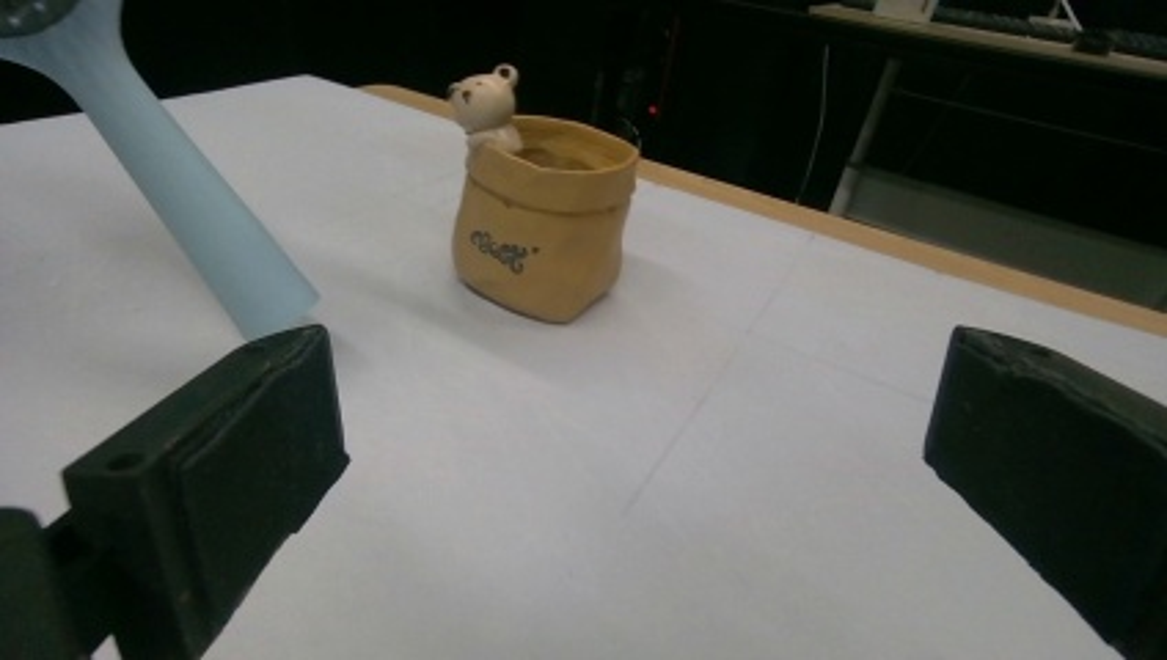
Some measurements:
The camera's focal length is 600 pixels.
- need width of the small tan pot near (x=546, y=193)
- Around 7.5 cm across.
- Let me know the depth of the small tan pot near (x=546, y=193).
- That's 25.0 cm.
